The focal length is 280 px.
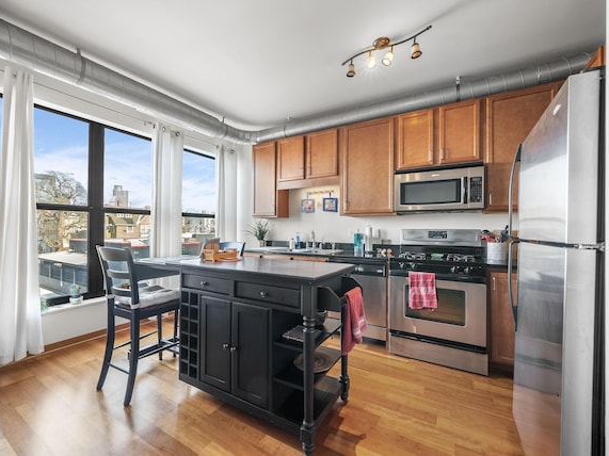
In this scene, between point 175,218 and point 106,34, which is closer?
point 106,34

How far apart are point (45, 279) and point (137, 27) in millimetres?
2578

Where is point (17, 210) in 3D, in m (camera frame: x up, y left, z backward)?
(0.15, 2.50, -2.39)

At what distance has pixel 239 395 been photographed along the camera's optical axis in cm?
177

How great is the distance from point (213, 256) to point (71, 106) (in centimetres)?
236

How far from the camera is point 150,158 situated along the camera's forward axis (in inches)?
144

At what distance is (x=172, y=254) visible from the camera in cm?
368

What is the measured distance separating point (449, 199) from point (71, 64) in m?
3.64

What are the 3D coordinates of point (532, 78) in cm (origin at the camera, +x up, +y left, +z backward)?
(136, -207, -252)

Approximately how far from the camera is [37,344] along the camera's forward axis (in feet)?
8.24

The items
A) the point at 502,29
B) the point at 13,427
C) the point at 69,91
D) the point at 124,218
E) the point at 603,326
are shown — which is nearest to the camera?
the point at 603,326

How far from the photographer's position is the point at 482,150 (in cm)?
278

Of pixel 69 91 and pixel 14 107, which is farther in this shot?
pixel 69 91

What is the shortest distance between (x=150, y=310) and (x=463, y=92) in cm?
348

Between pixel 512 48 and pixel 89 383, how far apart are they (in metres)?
4.50

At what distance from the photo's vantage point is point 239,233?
4.79m

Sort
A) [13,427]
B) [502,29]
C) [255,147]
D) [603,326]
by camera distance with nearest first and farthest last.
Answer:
[603,326]
[13,427]
[502,29]
[255,147]

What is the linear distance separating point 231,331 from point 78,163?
108 inches

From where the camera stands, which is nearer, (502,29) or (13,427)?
(13,427)

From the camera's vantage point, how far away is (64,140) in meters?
2.94

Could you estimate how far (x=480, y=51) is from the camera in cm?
245

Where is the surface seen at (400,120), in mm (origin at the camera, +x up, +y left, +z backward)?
(1214, -1088, -3143)

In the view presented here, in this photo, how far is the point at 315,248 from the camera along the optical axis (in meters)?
3.98
